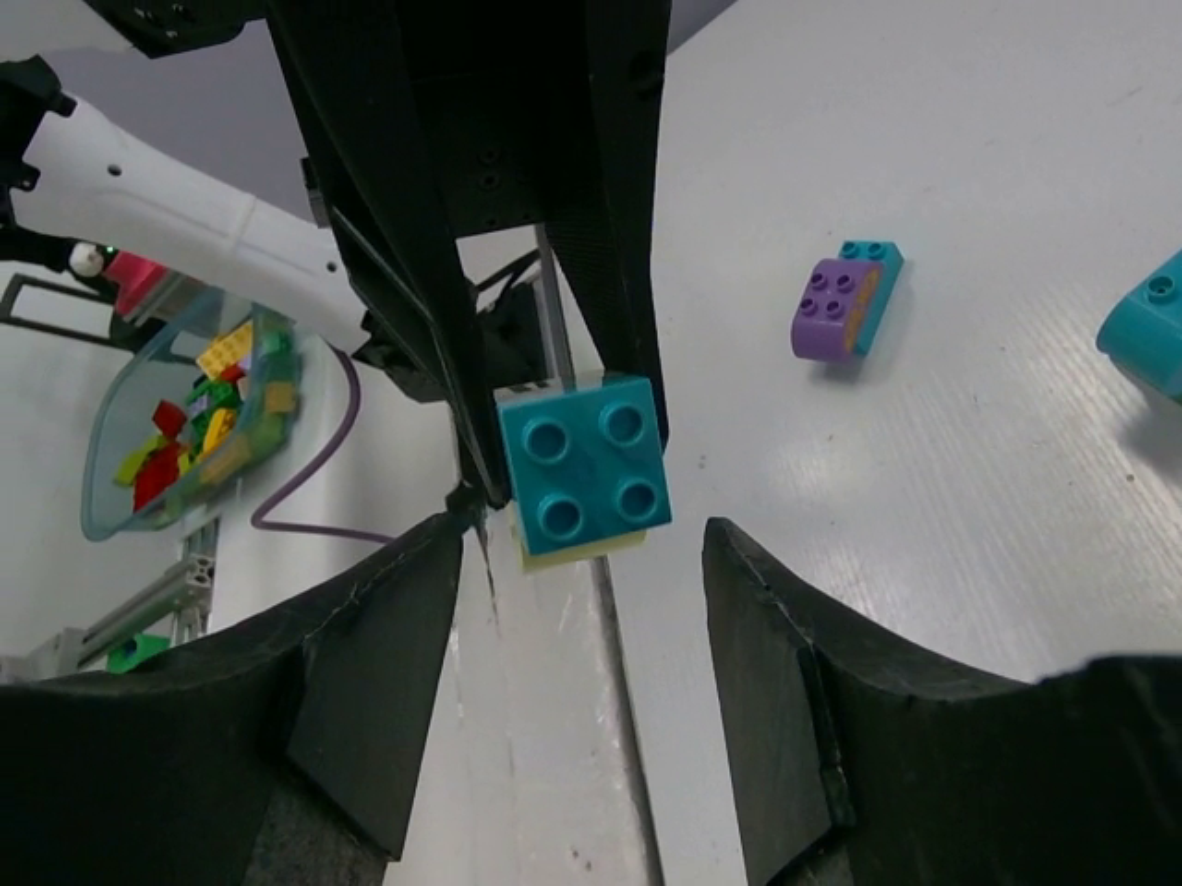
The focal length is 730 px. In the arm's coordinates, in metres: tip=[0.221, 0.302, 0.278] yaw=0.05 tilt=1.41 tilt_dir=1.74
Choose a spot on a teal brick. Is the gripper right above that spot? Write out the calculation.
Teal brick: pixel (586, 460)
Where the gripper would land: (579, 529)
Offset right in the picture ≈ 0.006 m
Offset up in the picture ≈ 0.012 m
Picture right, in the arm's axes = (cos(yaw), sin(yaw)) = (cos(0.05), sin(0.05)) = (0.999, 0.050)
Picture up, in the arm's axes = (-sin(yaw), cos(yaw)) = (-0.050, 0.999)
Move = offset right · picture right + offset up · picture up = 0.006 · (0.999, 0.050) + 0.012 · (-0.050, 0.999) = (0.005, 0.012) m
Target = tip + move = (0.221, 0.302) + (0.005, 0.012) = (0.226, 0.314) m
Distance to move = √(0.005² + 0.012²) = 0.013 m
Lined up (within 0.02 m)? 0.013 < 0.02, so yes
